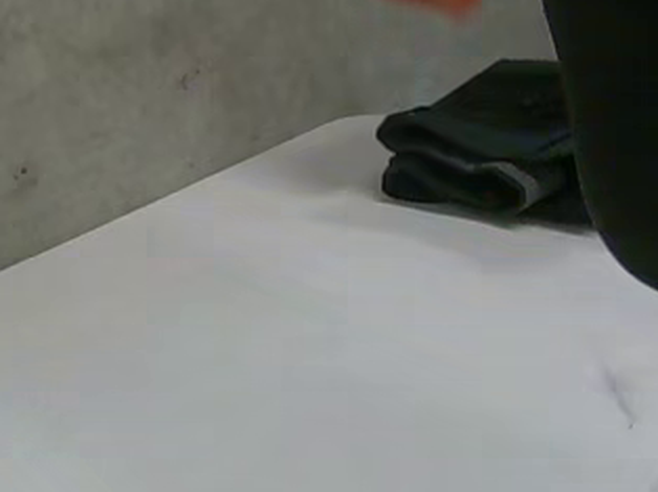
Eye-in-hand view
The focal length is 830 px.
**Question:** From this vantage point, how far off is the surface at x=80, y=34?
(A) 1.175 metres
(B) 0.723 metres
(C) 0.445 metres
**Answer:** B

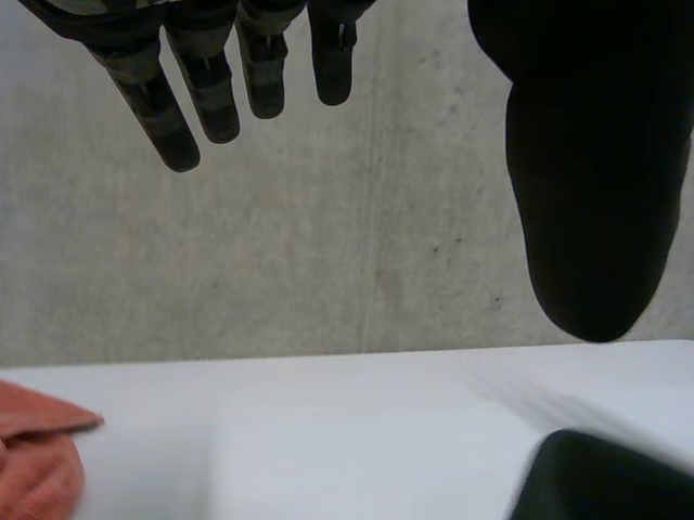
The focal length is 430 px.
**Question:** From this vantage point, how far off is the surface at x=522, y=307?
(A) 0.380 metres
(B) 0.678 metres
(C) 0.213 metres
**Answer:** B

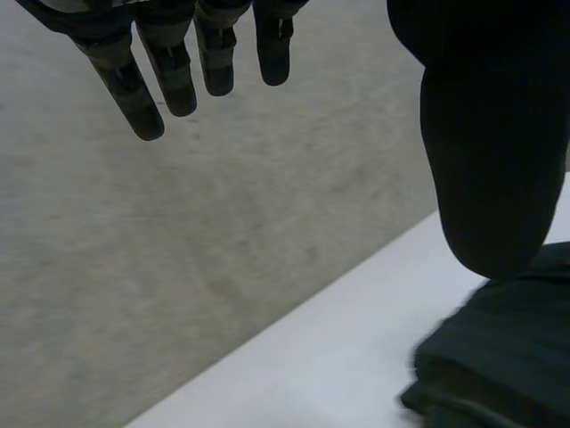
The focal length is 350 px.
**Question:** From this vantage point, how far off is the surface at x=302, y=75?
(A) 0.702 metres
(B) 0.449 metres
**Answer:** A

